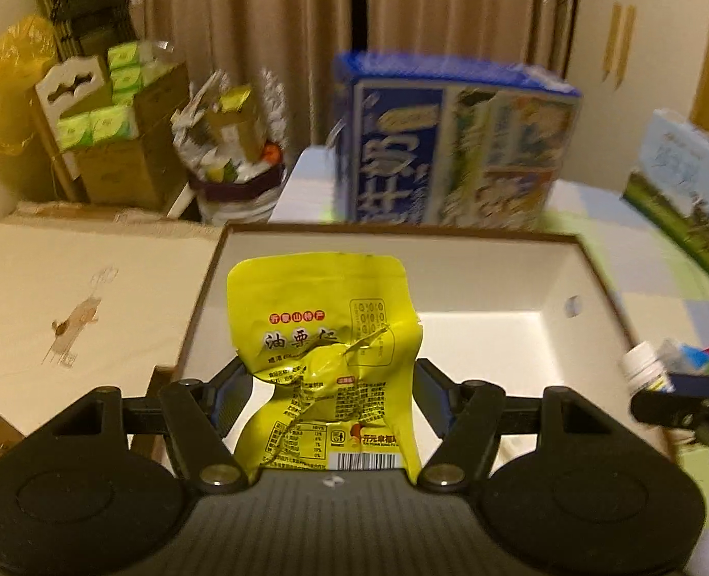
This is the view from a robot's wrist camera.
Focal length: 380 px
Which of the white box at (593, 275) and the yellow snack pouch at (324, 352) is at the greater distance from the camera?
the white box
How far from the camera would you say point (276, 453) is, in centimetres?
12.6 cm
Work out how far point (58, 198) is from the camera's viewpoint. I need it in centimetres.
105.4 cm
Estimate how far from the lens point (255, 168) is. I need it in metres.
1.054 m
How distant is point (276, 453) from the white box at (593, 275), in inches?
12.7 in
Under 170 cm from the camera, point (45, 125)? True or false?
true
